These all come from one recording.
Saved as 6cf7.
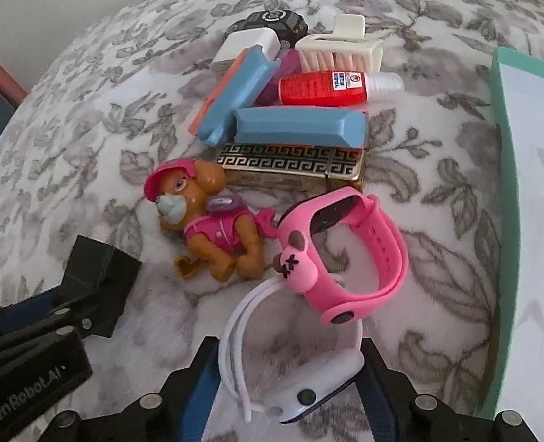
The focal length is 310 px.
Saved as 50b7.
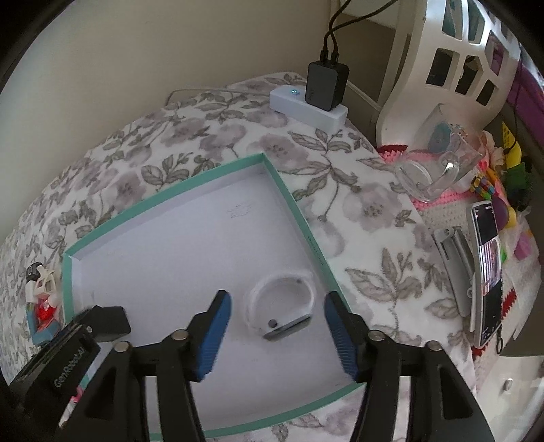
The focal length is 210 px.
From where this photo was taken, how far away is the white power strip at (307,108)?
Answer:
24.6 centimetres
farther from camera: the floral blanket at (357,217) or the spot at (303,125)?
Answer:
The spot at (303,125)
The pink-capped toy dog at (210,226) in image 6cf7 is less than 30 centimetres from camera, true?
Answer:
Yes
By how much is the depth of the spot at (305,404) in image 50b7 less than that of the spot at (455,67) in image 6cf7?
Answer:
3.4 centimetres
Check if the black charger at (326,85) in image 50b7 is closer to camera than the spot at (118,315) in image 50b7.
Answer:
No
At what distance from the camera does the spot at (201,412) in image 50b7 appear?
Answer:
13.4 centimetres
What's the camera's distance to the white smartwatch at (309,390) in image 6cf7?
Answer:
8.8 centimetres
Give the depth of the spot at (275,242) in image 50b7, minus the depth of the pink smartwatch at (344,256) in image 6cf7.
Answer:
5.6 centimetres
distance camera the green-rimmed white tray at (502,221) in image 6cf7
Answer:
12.1 centimetres
